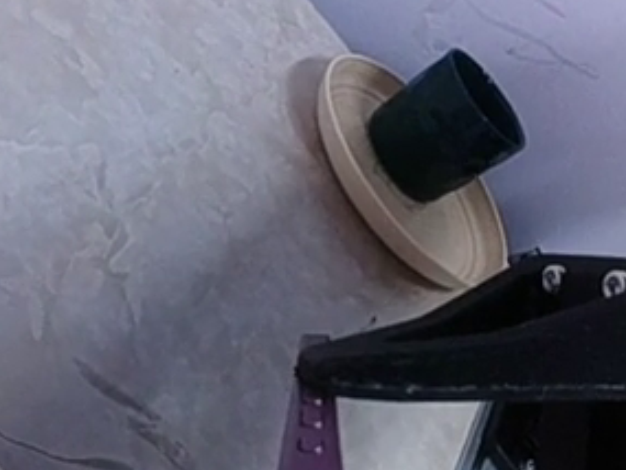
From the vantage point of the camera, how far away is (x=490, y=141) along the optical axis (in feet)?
1.723

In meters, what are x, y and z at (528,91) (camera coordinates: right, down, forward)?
(0.196, -0.133, 0.685)

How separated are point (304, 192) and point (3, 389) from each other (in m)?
0.255

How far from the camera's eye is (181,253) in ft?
1.184

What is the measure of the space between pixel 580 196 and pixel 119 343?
0.522 m

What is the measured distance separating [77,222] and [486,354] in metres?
0.236

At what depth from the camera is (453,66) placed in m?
0.525

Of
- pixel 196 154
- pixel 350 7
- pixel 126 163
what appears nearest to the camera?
pixel 126 163

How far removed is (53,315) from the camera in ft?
0.940

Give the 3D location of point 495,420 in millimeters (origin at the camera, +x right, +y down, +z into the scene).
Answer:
(120, 121, 491)

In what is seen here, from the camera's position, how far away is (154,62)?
1.405 ft

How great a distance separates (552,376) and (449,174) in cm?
43.6

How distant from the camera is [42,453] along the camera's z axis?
0.250 metres

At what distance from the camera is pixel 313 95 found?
1.811ft

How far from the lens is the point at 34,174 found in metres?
0.316

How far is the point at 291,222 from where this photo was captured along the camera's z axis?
442 mm

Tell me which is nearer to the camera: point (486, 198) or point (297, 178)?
point (297, 178)

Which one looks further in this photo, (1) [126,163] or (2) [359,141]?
(2) [359,141]

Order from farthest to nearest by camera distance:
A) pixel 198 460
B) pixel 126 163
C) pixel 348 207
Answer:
pixel 348 207
pixel 126 163
pixel 198 460

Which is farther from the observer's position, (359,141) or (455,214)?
(455,214)

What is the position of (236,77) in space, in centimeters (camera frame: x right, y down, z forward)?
(-4.8, -10.0, 48.5)

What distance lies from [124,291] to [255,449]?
0.089m

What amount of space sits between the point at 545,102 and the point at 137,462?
1.747 ft
